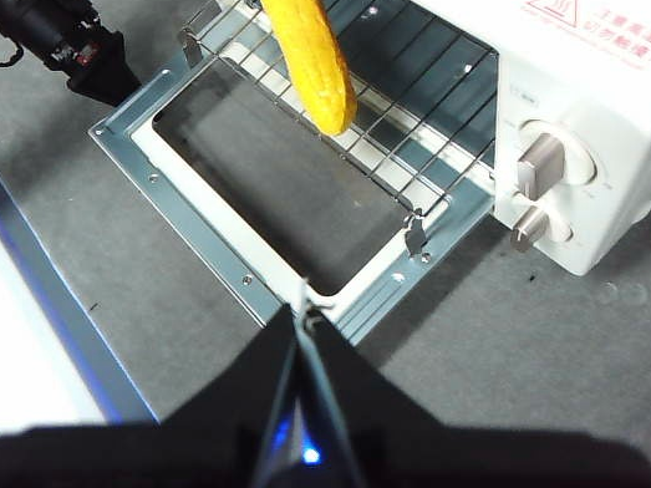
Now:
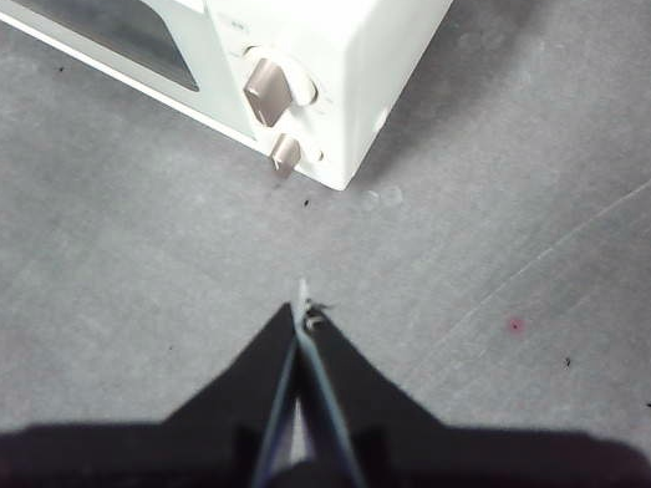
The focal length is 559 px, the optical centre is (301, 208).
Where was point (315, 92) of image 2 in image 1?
[593, 174]
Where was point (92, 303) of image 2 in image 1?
hidden
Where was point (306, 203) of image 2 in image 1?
[532, 279]
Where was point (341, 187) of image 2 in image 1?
[581, 271]
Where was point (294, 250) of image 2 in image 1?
[509, 325]
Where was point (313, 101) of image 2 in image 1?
[587, 182]
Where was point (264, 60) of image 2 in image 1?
[546, 135]
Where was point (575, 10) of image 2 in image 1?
out of view
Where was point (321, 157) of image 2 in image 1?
[570, 238]
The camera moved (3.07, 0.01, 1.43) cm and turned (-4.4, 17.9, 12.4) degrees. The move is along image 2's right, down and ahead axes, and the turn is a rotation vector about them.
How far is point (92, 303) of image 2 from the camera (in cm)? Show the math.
Same point in image 1: hidden, so can't triangulate
Depth by eye: about 37.9 cm
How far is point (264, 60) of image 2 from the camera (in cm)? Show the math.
Same point in image 1: (546, 135)
Lens distortion: small
Without the rotation = (546, 135) rotated by (4.4, -17.9, -12.4) degrees = (337, 68)
Disparity in x = 337 - 264 = 73 px
Pixels from centre = 337 - 301 = 36 px
Depth = (focal length * move right - pixels from centre * move ahead) / disparity = (559 * 3.07 - 36 * 1.43) / 73 = (1716.13 - 51.48) / 73 = 1664.65 / 73 = 22.8 cm
